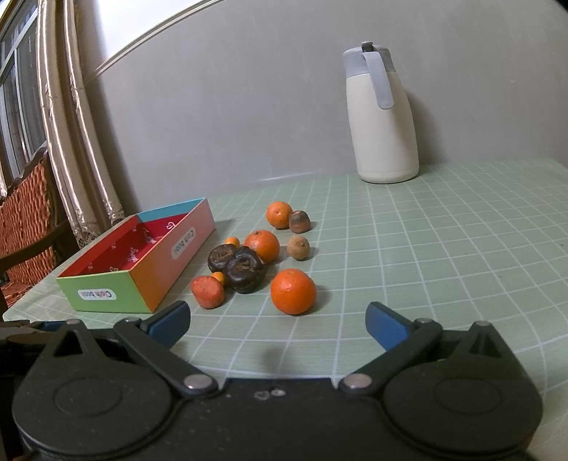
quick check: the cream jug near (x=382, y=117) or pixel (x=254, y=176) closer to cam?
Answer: The cream jug near (x=382, y=117).
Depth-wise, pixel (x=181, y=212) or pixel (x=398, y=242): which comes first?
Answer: Pixel (x=398, y=242).
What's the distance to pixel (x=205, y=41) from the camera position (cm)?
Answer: 56.5 centimeters.
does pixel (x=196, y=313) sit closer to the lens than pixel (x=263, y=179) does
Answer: Yep.
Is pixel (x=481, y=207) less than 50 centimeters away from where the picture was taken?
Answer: Yep.
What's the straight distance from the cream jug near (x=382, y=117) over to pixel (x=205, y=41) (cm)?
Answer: 49.9 centimeters.
